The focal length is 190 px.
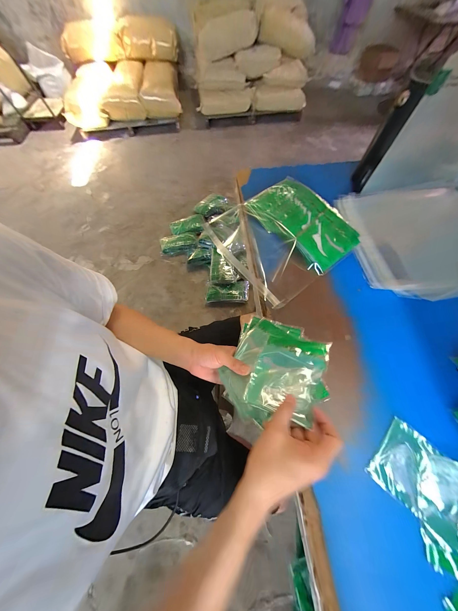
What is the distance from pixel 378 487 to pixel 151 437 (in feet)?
1.248

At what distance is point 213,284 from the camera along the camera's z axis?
123.1 cm

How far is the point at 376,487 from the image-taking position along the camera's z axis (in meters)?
0.301

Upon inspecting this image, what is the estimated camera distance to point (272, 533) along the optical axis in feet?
2.624

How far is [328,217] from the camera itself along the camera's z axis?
0.484 metres

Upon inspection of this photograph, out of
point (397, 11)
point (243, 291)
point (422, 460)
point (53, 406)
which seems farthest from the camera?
point (397, 11)

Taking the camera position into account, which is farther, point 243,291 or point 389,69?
point 389,69

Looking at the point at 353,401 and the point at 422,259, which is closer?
the point at 353,401

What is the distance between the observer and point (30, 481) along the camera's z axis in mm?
164

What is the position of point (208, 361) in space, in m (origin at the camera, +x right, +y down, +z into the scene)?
(-0.038, 0.104, 0.355)

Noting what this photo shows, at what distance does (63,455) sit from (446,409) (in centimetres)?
57.0

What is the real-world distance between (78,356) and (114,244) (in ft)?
4.955

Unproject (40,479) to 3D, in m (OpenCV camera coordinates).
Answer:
(-0.167, 0.155, 0.171)

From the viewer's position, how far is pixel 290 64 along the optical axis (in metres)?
1.354

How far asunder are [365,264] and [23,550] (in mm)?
640

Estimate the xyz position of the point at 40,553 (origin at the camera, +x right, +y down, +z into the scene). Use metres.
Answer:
(-0.162, 0.213, 0.166)

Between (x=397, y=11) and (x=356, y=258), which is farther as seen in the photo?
(x=397, y=11)

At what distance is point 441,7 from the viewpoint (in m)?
1.355

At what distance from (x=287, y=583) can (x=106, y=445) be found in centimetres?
108.7

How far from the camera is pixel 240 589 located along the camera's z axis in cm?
73.3

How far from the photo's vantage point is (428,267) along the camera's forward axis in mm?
593

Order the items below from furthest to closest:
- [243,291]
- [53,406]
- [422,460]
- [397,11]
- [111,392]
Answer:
[397,11], [243,291], [422,460], [111,392], [53,406]

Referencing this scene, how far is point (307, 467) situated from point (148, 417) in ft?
0.908
